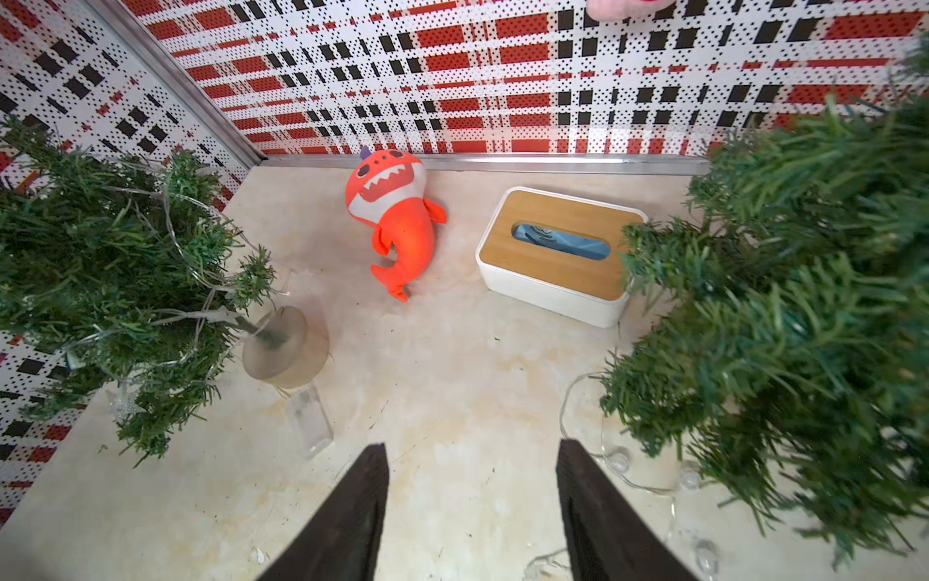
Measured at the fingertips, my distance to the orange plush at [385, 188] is 42.0 cm.
